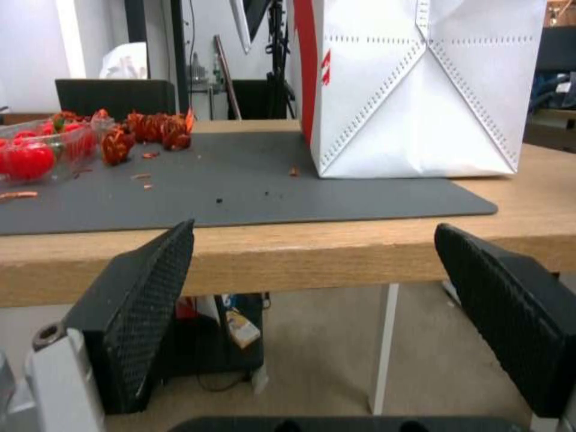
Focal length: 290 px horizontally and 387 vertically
From the camera's viewpoint, the closer of the spot at [434, 23] and the spot at [346, 364] is the spot at [434, 23].
Of the spot at [486, 357] and the spot at [82, 222], the one farther from the camera is the spot at [486, 357].
Between the spot at [496, 180] and the spot at [118, 159], the one that comes first in depth is the spot at [496, 180].
In this image, the depth of the spot at [50, 139] is roughly 26.6 cm.
The vector from the spot at [118, 159] to the spot at [346, 364] has a length of 109.0 cm.
The spot at [486, 357] and the spot at [50, 139] are 151.7 cm apart.
